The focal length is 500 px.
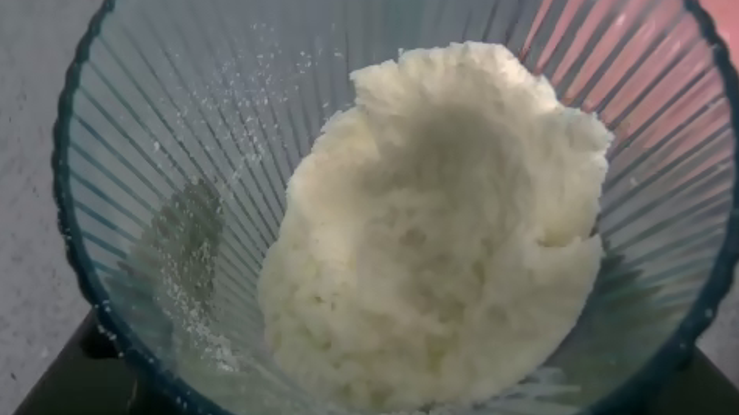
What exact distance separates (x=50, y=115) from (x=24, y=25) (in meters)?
0.100

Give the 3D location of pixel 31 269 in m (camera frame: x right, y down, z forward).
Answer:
(-0.199, 0.036, 0.276)

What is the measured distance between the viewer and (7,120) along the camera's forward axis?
325 millimetres

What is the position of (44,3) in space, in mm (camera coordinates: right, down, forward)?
(-256, -161, 377)

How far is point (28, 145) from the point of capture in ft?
1.031

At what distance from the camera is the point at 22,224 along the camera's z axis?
0.289 m

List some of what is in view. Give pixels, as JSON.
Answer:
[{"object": "cup", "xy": [192, 182]}]

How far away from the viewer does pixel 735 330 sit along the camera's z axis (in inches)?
10.39

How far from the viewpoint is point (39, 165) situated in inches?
12.10

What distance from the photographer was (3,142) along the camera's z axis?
1.039 ft

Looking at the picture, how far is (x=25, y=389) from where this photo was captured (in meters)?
0.245

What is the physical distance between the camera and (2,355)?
253mm
